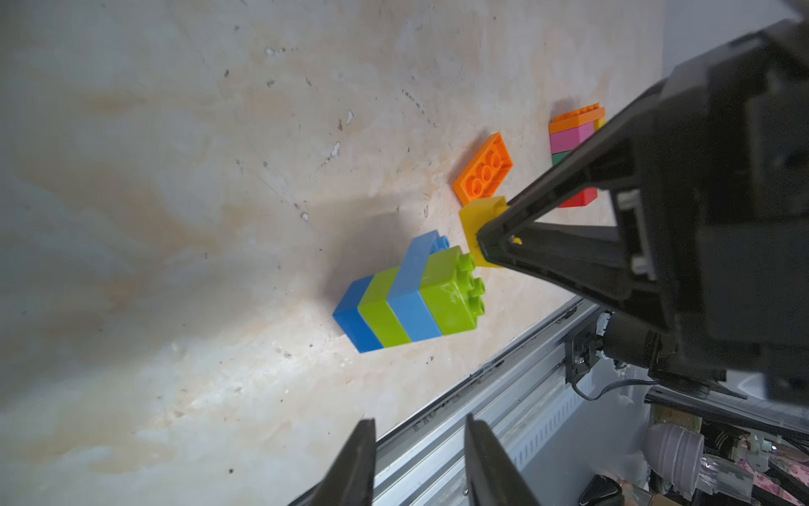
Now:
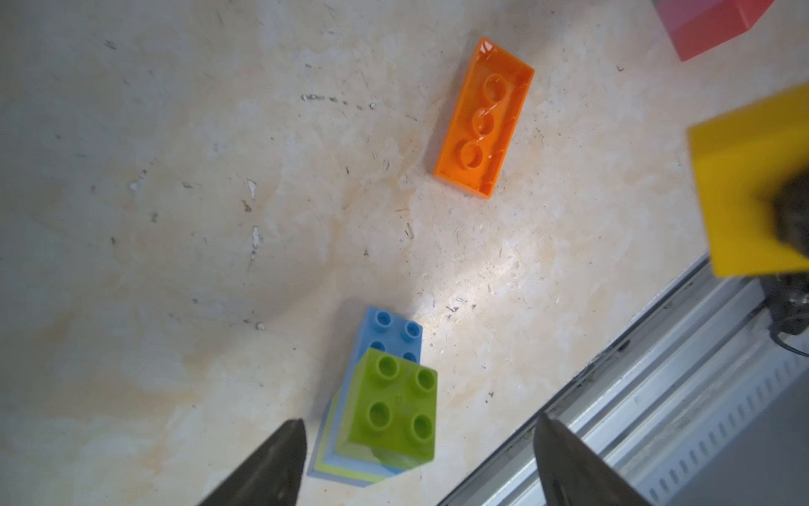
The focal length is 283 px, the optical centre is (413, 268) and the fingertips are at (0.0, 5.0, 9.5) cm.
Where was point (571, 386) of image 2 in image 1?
[468, 381]
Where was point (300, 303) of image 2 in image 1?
[341, 216]
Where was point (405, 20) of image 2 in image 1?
[465, 97]
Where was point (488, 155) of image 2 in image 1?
[482, 192]
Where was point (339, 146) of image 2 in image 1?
[410, 132]
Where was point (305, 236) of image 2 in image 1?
[367, 171]
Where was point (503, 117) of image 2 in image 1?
[493, 178]
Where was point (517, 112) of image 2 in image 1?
[501, 180]
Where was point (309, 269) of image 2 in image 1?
[359, 195]
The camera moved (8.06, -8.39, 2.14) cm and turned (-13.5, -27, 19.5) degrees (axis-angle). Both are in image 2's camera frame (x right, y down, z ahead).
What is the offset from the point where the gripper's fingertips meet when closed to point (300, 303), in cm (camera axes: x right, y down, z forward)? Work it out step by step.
Match in image 1: (341, 216)
Lens distortion: small
Corrected for the turn = (341, 216) rotated by (13.5, 27, -19.5) degrees = (449, 150)
Disparity in y = 150 - 303 = -153 px
Pixels from centre = 150 - 268 = -118 px
Depth = (focal length · move down - pixels from centre · move ahead) / disparity = (283 · (-8.39) - (-118) · 2.14) / (-153) = (-2374.37 - (-252.52)) / (-153) = -2121.85 / (-153) = 13.9 cm
Right of the camera = (x - centre x) · depth / focal length = (300 - 413) · 13.9 / 283 = -5.6 cm
Down from the camera = (y - centre y) · depth / focal length = (303 - 268) · 13.9 / 283 = 1.7 cm
From the fingertips = (right, down, depth) - fingertips = (-5.6, 1.7, 13.9) - (0.0, 5.0, 9.5) = (-5.6, -3.3, 4.4) cm
Would the fingertips close on that exact spot? no
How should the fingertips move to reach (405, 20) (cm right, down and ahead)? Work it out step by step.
Match in image 1: (465, 97)
Lens distortion: small
Corrected for the turn = (465, 97) rotated by (13.5, 27, -19.5) degrees = (549, -101)
Disparity in x = 549 - 405 = 144 px
Pixels from centre = 549 - 413 = 136 px
Depth = (focal length · move right - pixels from centre · move ahead) / disparity = (283 · 8.06 - 136 · 2.14) / 144 = (2280.98 - 291.04) / 144 = 1989.94 / 144 = 13.8 cm
Right of the camera ≈ -0.4 cm
Down from the camera ≈ -11.3 cm
From the fingertips = (right, down, depth) - fingertips = (-0.4, -11.3, 13.8) - (0.0, 5.0, 9.5) = (-0.4, -16.3, 4.3) cm
Would the fingertips close on that exact spot? no
